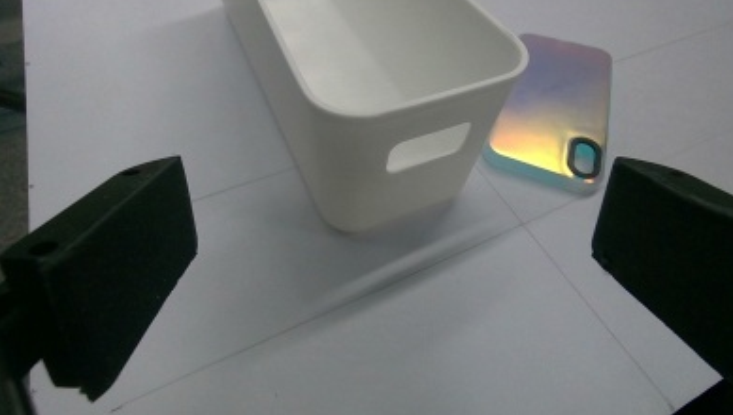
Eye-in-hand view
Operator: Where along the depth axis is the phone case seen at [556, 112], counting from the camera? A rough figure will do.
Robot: 283 mm
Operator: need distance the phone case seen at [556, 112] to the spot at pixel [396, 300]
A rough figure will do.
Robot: 182 mm
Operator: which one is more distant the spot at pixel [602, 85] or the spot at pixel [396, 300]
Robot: the spot at pixel [602, 85]
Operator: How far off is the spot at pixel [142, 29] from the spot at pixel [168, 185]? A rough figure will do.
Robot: 313 mm
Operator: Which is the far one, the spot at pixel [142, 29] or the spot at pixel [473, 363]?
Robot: the spot at pixel [142, 29]
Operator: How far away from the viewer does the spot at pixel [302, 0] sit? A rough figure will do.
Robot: 355 mm
